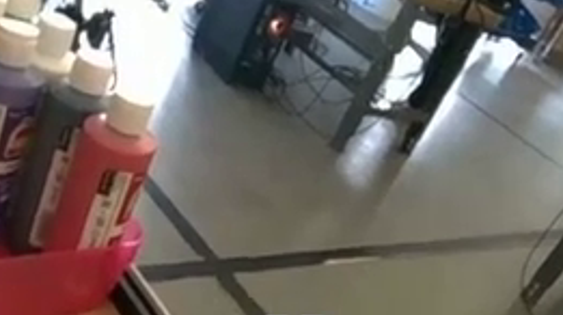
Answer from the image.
- Exceeds 2 cm in width: the small pink-banded bottle? (yes/no)
= yes
- In this picture, how far from the camera is the small pink-banded bottle, in centimetres?
= 44.0
- What is the maximum extent of the small pink-banded bottle, in centimetres?
= 10.7
